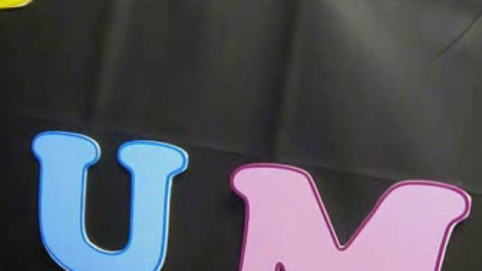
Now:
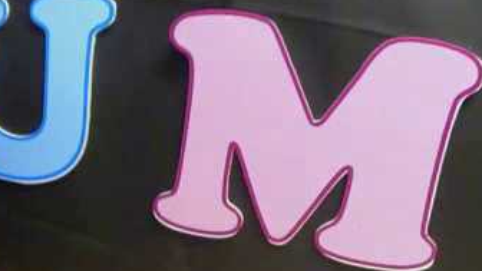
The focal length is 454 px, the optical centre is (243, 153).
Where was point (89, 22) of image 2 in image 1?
[167, 167]
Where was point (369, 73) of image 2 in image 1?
[380, 210]
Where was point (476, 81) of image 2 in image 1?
[465, 210]
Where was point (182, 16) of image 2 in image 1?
[240, 167]
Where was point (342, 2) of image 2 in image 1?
[359, 155]
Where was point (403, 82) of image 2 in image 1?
[407, 216]
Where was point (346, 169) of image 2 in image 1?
out of view
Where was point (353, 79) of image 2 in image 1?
[369, 215]
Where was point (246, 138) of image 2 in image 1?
[288, 259]
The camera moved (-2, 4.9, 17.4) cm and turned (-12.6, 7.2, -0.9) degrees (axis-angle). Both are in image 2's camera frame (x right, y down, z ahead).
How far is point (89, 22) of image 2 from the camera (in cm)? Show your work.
Match in image 1: (167, 167)
Lens distortion: too large to triangulate
Depth by eye ≈ 53.5 cm
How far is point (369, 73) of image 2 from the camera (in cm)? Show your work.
Match in image 1: (380, 210)
Lens distortion: too large to triangulate
Depth by eye ≈ 47.3 cm
